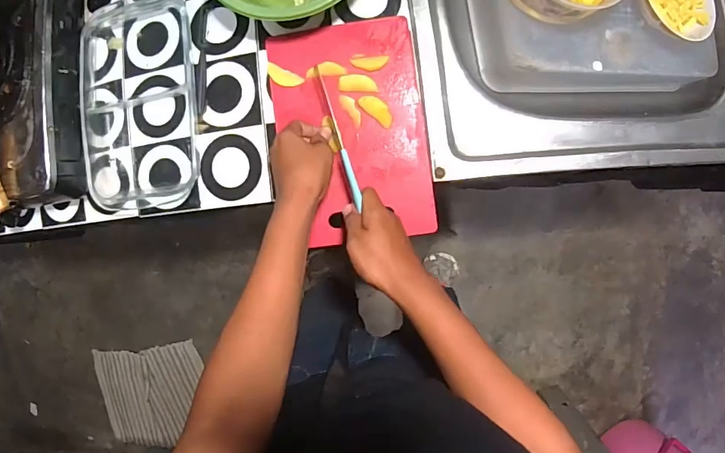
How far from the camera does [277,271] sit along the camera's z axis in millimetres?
420

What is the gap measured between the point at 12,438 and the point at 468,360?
227.2 cm

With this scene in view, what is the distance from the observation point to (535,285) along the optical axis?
141.4cm

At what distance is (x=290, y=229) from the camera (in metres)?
0.447

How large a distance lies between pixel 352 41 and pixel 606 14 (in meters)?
0.337

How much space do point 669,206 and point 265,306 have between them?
4.938ft

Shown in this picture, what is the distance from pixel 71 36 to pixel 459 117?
568 millimetres

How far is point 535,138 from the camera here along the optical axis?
55.2 centimetres

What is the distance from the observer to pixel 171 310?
1.521m

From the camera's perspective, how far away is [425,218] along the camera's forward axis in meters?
0.575

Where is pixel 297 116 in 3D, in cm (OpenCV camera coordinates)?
(-8.1, -13.8, 56.8)

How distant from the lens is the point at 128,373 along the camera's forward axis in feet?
4.913

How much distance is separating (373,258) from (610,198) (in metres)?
1.183

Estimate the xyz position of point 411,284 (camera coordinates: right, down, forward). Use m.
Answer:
(0.048, 0.056, 0.448)

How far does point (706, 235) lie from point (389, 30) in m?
1.483

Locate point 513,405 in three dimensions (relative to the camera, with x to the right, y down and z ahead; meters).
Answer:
(0.133, 0.154, 0.369)

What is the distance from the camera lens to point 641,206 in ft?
4.505

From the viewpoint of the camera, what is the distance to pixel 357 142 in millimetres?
573
